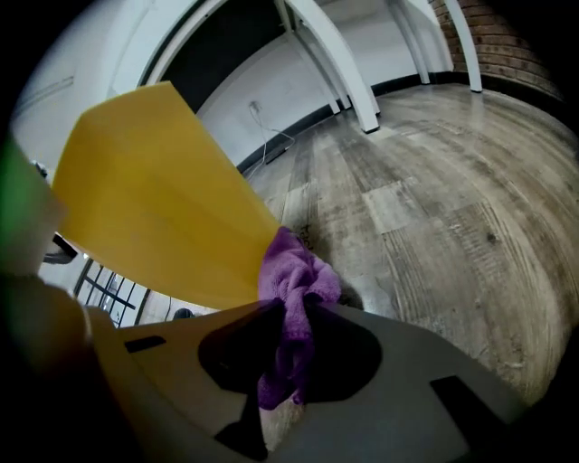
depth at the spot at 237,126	0.963 m.
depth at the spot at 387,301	0.130 m.
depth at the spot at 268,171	0.748 m.
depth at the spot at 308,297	0.102 m.
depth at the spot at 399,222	0.174 m.
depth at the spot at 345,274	0.181 m.
